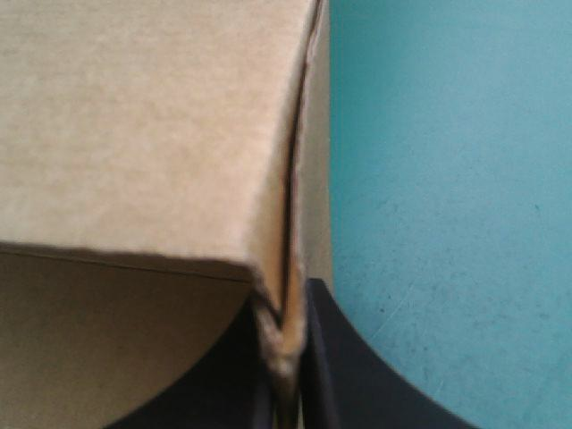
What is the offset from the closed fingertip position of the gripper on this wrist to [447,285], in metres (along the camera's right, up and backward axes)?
(0.096, -0.023, -0.143)

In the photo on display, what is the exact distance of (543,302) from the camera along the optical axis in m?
0.250

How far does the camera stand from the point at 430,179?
0.303 meters

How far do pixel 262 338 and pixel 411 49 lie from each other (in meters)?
0.336

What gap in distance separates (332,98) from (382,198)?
10.2 centimetres

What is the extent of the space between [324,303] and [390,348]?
172 mm

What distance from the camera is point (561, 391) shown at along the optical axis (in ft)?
0.747

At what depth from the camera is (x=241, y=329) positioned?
91mm

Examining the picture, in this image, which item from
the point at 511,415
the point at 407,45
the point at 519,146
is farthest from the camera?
the point at 407,45

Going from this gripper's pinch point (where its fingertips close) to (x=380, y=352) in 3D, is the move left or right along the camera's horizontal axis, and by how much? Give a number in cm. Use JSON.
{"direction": "right", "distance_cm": 5.4}

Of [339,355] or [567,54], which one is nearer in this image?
[339,355]

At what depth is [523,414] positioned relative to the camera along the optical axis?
8.91 inches

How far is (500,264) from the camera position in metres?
0.265

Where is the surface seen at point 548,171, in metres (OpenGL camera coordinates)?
(0.170, 0.015, -0.288)

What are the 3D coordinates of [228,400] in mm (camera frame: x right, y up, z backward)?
(-8, -31, -66)

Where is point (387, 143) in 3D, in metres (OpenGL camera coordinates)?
(0.076, 0.037, -0.325)

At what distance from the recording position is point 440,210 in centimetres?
29.0

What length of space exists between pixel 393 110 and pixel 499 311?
16.1cm

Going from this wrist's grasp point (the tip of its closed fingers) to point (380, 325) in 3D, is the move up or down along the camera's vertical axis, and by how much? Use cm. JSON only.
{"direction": "down", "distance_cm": 4.6}

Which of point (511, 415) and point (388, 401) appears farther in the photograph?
point (511, 415)

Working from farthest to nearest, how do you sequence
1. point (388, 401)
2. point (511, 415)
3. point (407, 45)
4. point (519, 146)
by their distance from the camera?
point (407, 45), point (519, 146), point (511, 415), point (388, 401)

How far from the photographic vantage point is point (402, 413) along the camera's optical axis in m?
0.063

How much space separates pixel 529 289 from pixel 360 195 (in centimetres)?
11.5

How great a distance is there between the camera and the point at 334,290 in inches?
10.93

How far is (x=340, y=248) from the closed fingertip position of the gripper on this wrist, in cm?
17.2

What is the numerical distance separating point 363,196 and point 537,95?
0.147 m

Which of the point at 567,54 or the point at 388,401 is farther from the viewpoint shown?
the point at 567,54
